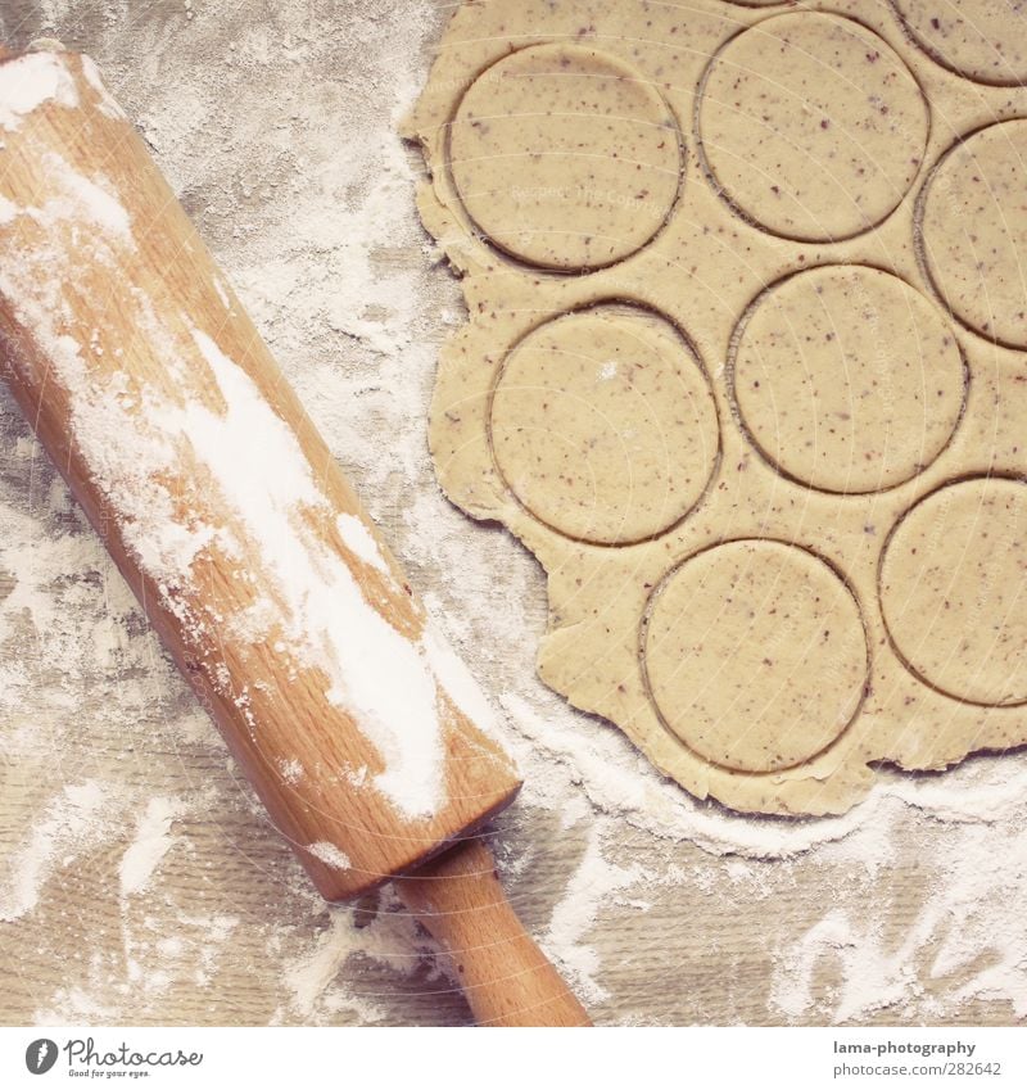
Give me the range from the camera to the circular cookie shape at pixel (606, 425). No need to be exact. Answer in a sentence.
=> In this image, the depth of the circular cookie shape at pixel (606, 425) is roughly 18 inches.
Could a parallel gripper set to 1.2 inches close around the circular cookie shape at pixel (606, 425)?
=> No
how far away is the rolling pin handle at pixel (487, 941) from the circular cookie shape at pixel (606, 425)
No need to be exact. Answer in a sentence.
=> The 3D distance between the circular cookie shape at pixel (606, 425) and the rolling pin handle at pixel (487, 941) comes to 6 inches.
